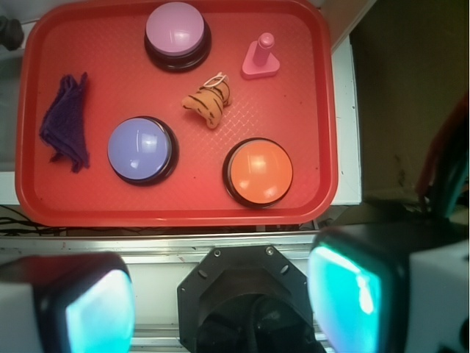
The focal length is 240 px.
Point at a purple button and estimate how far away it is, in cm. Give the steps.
Position in the image: (142, 148)
Endpoints: (108, 150), (172, 150)
Size in pixels = 172 − 108 = 64 px
True size ≈ 7.4 cm
Depth = focal length × true size / size in pixels = 240 × 7.4 / 64 = 27.8 cm
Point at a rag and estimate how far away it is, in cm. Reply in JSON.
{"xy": [66, 120], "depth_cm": 27.6}
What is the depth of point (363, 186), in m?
0.307
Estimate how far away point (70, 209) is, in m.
0.298
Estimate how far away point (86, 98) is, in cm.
30.7
